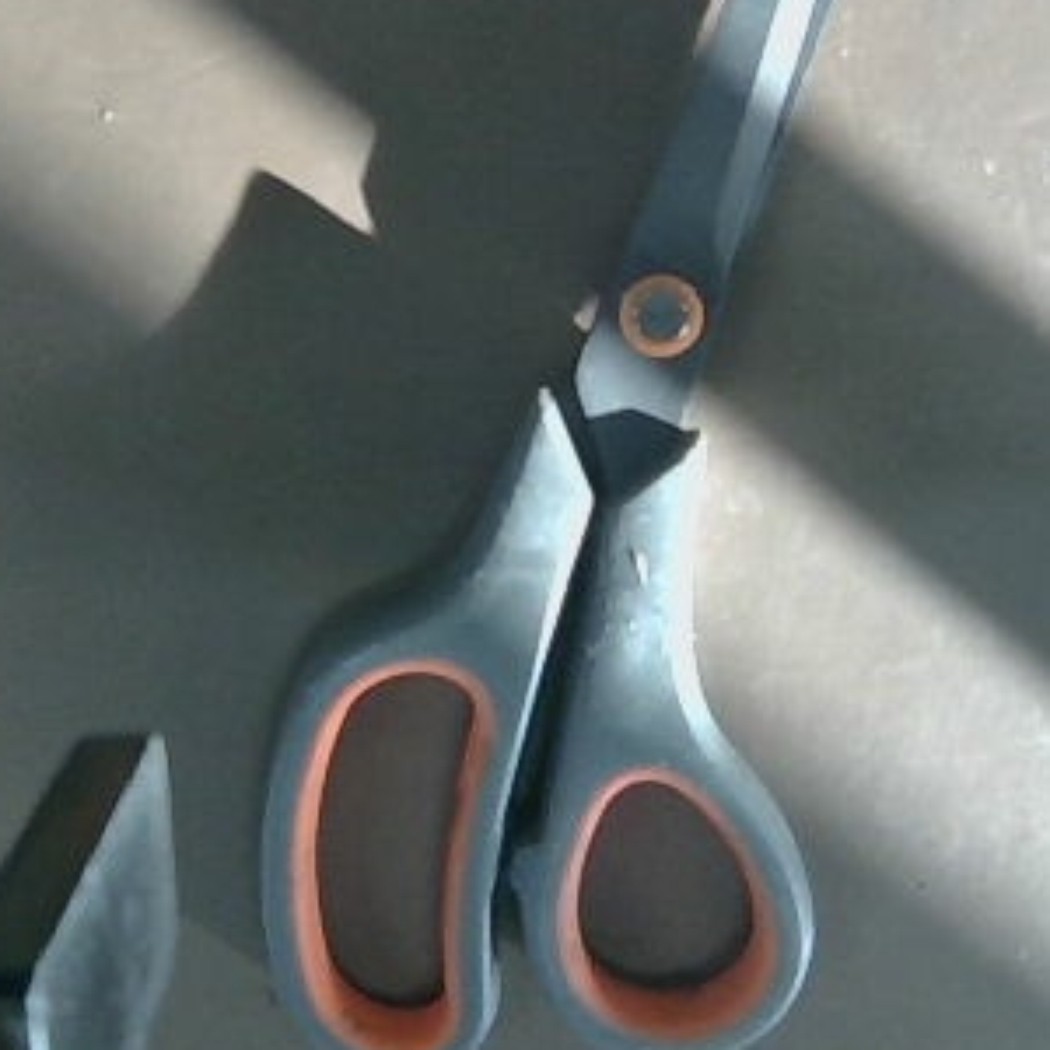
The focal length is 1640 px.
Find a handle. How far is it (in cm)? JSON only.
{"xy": [446, 663], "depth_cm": 21.0}
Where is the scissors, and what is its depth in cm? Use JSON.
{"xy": [586, 754], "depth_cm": 21.3}
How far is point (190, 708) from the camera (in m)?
0.229
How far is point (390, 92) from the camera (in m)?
0.205
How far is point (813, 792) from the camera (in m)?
0.226
